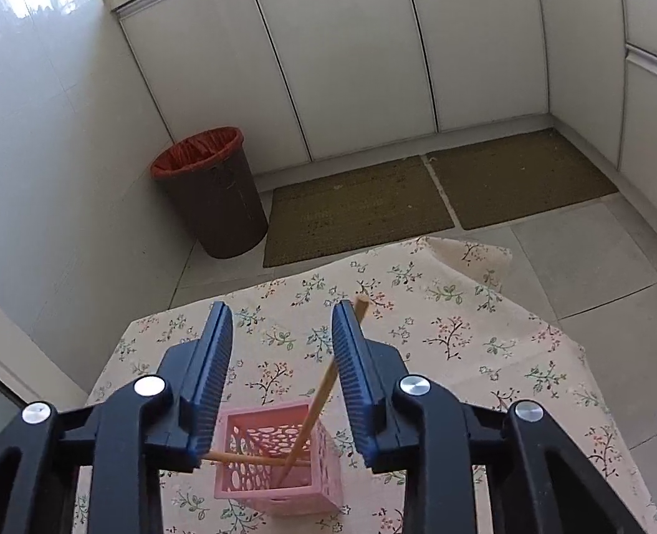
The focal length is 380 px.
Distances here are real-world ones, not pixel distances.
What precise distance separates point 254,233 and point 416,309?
695mm

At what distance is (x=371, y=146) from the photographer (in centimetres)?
112.9

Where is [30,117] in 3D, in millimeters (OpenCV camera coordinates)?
(-556, -267, 519)

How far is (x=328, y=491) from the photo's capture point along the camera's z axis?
0.840 feet

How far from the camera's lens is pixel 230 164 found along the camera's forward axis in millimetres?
883

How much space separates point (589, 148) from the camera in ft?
2.941

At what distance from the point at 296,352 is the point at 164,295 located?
25.06 inches

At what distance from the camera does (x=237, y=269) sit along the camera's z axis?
3.277 feet

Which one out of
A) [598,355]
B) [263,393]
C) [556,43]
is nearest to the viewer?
[263,393]

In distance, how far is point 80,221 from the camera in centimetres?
65.6

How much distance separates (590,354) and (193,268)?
998 mm

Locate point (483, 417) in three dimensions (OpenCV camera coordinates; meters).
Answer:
(0.037, 0.036, 0.082)

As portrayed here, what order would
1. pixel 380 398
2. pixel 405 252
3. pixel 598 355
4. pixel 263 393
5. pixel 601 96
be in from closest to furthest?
pixel 380 398 → pixel 263 393 → pixel 405 252 → pixel 598 355 → pixel 601 96

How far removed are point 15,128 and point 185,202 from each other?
477 mm

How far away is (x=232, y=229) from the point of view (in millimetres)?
995

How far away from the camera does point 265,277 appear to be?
951 mm

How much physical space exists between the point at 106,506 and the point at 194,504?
344mm

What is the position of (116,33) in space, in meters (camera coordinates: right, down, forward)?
(-0.574, -0.636, 0.796)

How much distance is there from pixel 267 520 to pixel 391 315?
0.258 meters

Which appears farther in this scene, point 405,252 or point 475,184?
point 475,184

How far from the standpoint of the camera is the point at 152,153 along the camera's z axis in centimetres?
96.1

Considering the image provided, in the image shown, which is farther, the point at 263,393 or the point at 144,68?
the point at 144,68
